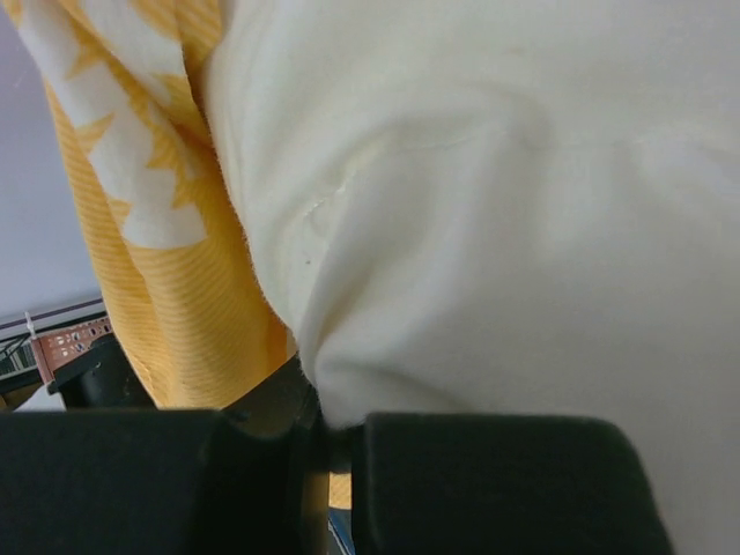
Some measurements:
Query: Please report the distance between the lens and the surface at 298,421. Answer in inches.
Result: 2.8 inches
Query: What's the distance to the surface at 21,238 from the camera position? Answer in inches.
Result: 22.8 inches
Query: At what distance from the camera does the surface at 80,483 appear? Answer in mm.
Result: 31 millimetres
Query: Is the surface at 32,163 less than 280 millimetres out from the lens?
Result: Nope
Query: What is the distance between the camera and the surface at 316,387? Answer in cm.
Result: 9.0 centimetres
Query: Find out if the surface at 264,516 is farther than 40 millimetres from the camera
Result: Yep
